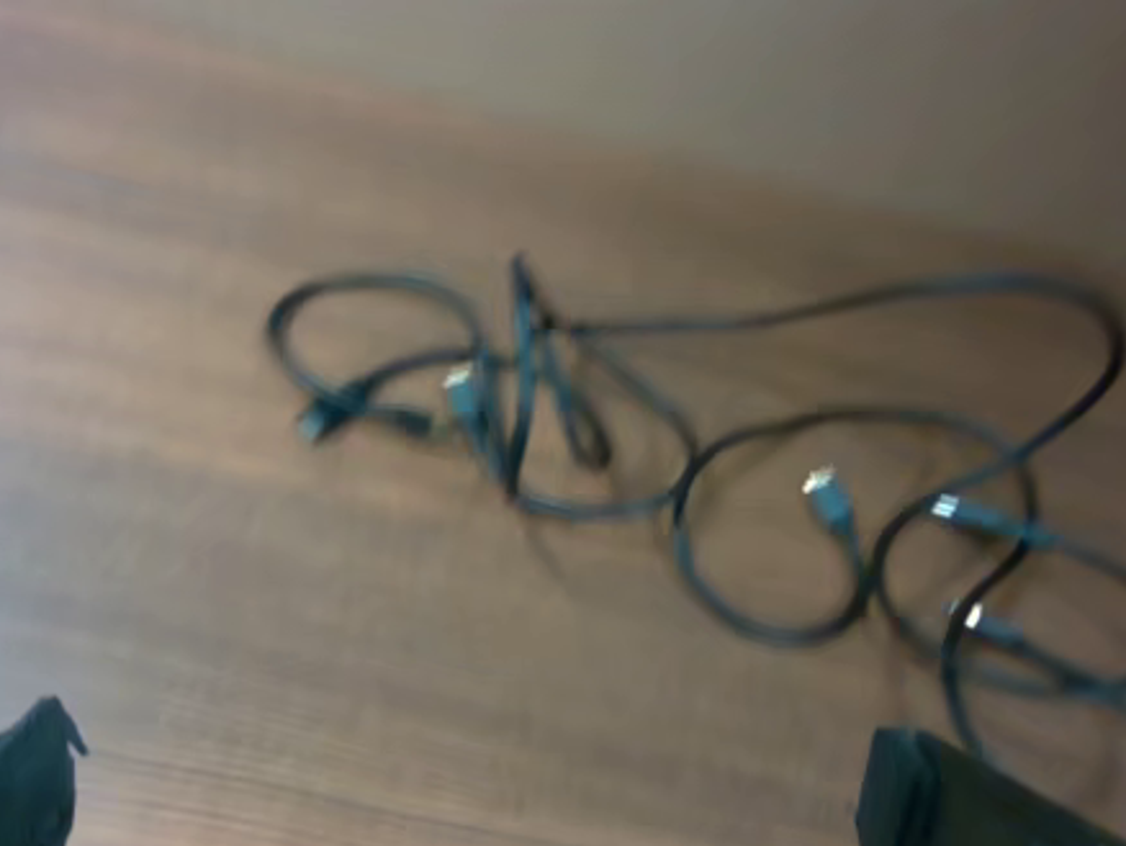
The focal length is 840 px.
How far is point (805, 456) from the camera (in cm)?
43.5
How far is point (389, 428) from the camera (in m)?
0.39
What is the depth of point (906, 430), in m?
0.47
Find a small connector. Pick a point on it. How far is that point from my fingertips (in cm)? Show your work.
Where the fingertips would meet: at (478, 767), depth ≈ 9.5 cm
Small connector: at (823, 487), depth ≈ 41.9 cm
Ahead = object depth - fingertip depth = 41.9 - 9.5 = 32.4 cm
Right of the fingertips ≈ 17.4 cm
Down from the fingertips ≈ -2.2 cm
Distance = sqrt(ahead^2 + right^2 + down^2) = sqrt(32.4^2 + 17.4^2 + (-2.2)^2) = 36.8 cm
